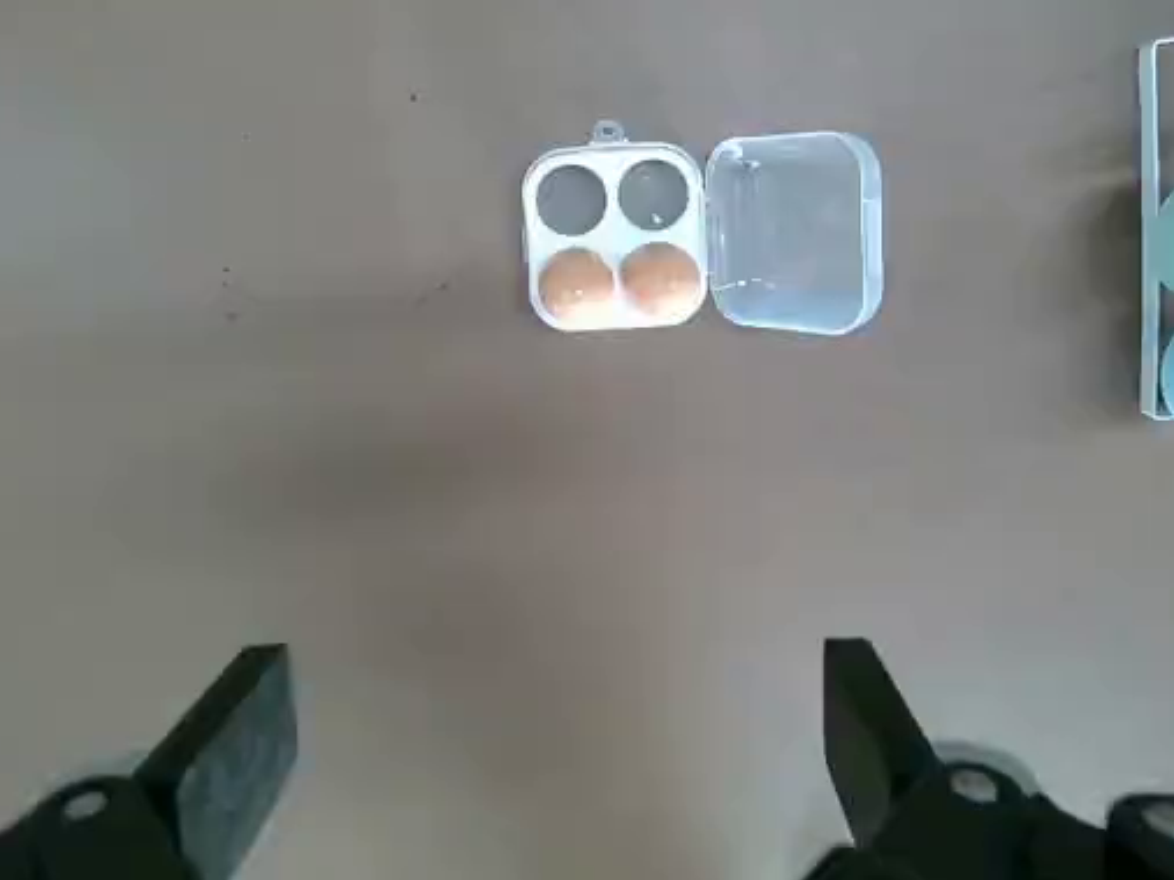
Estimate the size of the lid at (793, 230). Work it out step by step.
Actual span ≈ 10.2 cm
Endpoints: (791, 136), (797, 331)
Span in pixels = √((797 − 791)² + (331 − 136)²) = 195 px
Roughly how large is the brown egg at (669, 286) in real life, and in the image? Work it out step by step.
Actual span ≈ 4.8 cm
Endpoints: (633, 250), (692, 309)
Span in pixels = √((692 − 633)² + (309 − 250)²) = 83 px
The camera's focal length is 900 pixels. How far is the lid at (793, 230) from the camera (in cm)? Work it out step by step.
Depth = focal length × actual span / span in pixels = 900 × 10.2 / 195 = 47.1 cm
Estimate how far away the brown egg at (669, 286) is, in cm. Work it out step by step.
Depth = focal length × actual span / span in pixels = 900 × 4.8 / 83 = 52.0 cm
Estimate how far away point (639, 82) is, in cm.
52.6
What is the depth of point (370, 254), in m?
0.54
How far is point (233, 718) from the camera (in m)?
0.12
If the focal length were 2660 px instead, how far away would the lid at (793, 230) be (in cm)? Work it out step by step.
Depth = focal length × actual span / span in pixels = 2660 × 10.2 / 195 = 139.1 cm
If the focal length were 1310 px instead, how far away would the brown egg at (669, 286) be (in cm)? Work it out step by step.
Depth = focal length × actual span / span in pixels = 1310 × 4.8 / 83 = 75.8 cm
